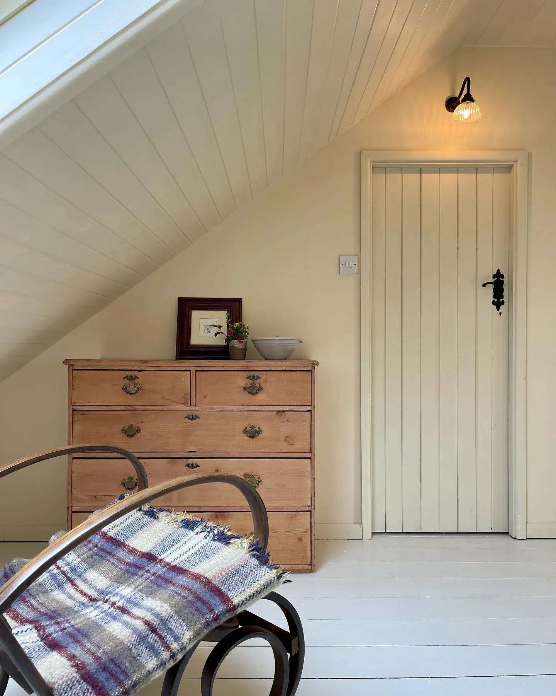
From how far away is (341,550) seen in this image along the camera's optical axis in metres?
2.49

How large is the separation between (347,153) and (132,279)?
1300mm

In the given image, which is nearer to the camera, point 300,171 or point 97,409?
point 97,409

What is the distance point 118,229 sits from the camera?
69.8 inches

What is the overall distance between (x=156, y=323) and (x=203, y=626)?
1810mm

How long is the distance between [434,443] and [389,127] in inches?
66.9

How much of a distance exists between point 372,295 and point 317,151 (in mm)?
813

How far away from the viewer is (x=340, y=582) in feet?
7.04

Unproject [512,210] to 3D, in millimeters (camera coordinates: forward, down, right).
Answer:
(2674, -729, 1248)

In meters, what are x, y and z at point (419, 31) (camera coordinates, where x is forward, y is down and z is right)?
(2.11, -1.33, 0.59)

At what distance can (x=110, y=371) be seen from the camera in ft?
7.32

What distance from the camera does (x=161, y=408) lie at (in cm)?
224

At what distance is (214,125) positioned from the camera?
1.54 metres

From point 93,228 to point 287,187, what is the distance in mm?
1306

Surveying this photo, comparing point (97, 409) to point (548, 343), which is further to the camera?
point (548, 343)

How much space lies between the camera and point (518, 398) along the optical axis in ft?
8.64

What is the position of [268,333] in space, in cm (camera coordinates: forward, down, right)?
(265, -8, -5)

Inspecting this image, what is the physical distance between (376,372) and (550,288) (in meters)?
1.02

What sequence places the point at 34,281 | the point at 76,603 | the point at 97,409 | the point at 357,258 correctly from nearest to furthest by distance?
the point at 76,603 < the point at 34,281 < the point at 97,409 < the point at 357,258

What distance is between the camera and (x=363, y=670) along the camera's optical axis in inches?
60.9

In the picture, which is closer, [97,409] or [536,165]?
[97,409]

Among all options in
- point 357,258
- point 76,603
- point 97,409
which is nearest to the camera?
point 76,603

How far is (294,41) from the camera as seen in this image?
1.46 m
